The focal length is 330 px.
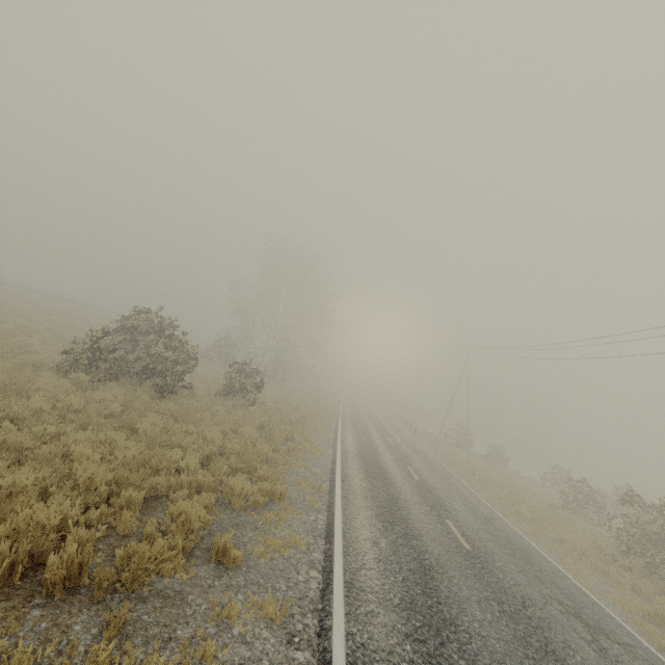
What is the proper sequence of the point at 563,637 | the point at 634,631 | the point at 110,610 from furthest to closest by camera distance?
1. the point at 634,631
2. the point at 563,637
3. the point at 110,610

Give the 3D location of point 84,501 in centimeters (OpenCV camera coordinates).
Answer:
(-425, 289, 570)

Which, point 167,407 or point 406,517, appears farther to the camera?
point 167,407

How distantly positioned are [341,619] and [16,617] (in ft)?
12.8

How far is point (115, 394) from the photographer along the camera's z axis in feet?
39.4

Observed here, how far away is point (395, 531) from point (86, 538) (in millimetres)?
6629

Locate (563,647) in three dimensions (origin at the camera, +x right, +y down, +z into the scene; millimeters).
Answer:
(4101, 5594, 5898)

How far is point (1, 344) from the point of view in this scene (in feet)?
40.3

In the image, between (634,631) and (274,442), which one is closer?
(634,631)

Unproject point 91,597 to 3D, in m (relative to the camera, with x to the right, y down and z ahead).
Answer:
(-2.90, 3.20, 4.01)

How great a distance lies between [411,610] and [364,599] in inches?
33.1

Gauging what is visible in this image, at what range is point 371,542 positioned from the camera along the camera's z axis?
7430 mm

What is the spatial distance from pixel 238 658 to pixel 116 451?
5.57 meters

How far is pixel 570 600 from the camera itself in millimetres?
8086

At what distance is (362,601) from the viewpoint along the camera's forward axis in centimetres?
539

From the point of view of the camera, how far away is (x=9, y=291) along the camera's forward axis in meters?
31.6

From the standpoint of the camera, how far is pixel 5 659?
301cm

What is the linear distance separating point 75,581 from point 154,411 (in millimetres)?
7802

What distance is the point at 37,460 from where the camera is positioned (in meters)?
6.27

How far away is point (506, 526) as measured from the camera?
1263 cm

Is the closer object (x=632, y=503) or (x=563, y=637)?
(x=563, y=637)

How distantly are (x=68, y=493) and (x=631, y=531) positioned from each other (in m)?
17.8

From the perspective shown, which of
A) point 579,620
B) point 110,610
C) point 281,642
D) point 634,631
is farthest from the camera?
point 634,631
